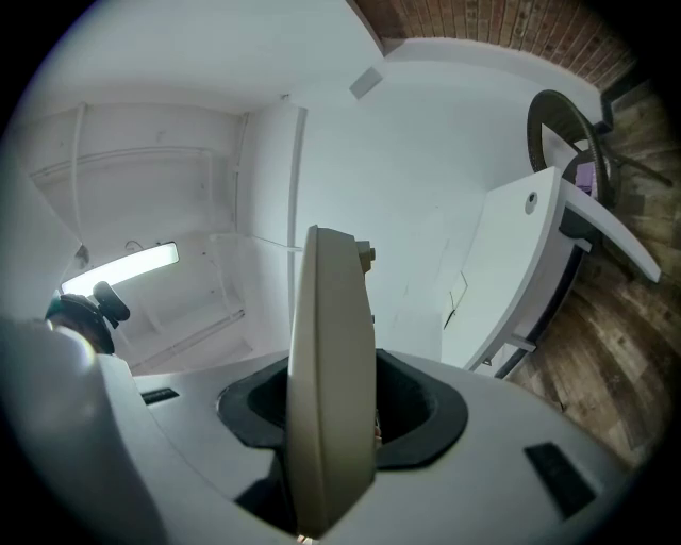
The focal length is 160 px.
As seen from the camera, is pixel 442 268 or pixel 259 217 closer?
pixel 442 268

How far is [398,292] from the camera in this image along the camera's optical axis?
3.715 ft

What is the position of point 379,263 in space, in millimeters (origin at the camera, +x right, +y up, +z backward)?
(270, 56, -1142)

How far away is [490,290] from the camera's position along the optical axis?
44.7 cm

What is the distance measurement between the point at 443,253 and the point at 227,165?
2437 mm

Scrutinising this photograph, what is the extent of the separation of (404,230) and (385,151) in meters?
0.523

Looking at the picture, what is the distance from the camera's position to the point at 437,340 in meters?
1.074

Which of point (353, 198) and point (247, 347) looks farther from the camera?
point (247, 347)

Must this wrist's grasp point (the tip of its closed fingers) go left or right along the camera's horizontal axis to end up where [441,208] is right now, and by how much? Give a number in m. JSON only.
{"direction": "right", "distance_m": 0.585}

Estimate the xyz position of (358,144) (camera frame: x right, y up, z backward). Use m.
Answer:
(0.110, 0.865, -0.927)

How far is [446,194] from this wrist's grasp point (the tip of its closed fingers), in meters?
1.029

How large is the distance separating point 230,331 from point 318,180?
3031 millimetres

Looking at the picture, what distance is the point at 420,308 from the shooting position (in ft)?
3.539

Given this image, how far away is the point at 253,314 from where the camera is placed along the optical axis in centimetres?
250.7

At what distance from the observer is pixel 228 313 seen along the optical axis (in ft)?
7.871

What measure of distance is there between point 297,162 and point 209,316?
2.626 metres

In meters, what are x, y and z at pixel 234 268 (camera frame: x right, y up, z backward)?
(-1.679, 0.037, -2.248)

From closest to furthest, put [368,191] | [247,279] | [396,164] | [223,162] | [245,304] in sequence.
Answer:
[396,164]
[368,191]
[223,162]
[247,279]
[245,304]

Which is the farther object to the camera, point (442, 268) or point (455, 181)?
point (442, 268)

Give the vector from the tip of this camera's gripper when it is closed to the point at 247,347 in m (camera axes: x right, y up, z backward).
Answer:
(-2.149, -1.691, -3.056)

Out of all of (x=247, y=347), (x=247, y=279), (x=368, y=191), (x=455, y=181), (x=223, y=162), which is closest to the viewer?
(x=455, y=181)

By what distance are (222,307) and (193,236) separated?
1.310m

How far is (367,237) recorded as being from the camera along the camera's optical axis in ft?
3.693

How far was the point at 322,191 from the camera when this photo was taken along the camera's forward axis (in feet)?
3.888

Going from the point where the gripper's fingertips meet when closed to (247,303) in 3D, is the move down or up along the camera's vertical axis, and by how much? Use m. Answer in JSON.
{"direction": "down", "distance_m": 0.510}

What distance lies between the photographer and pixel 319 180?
3.835ft

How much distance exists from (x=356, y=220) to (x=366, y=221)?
76 millimetres
